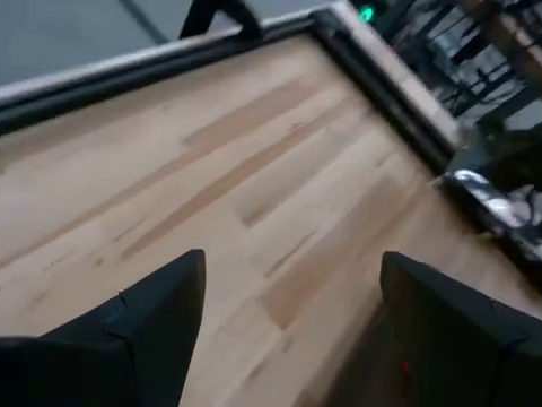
Prompt: please estimate depth for the surface at (x=451, y=52)
Use a full sentence.
Response: The camera sees the surface at (x=451, y=52) at a depth of 253.8 centimetres.

Prompt: Tell me the distance from the viewpoint to the surface at (x=67, y=217). Use a full sentence.
Response: The distance from the camera to the surface at (x=67, y=217) is 28.4 centimetres.

Prompt: Can you tell me whether the surface at (x=430, y=152) or the surface at (x=55, y=20) is closer to the camera? Use a full sentence.
Response: Of the two, the surface at (x=430, y=152) and the surface at (x=55, y=20), the one nearest the camera is the surface at (x=430, y=152).

Prompt: How far away from the viewer does the surface at (x=282, y=207) sit? Use a full sentence.
Response: Seen from the camera, the surface at (x=282, y=207) lies at a depth of 39.4 centimetres.

Prompt: How far into the scene is the surface at (x=378, y=232), counting from the camera? Use a full sentence.
Response: The distance from the camera to the surface at (x=378, y=232) is 44.8 centimetres.

Prompt: Checking: how far is the surface at (x=417, y=86) from my camera right now? Use a full sentence.
Response: The estimated depth of the surface at (x=417, y=86) from the camera is 68.1 centimetres.

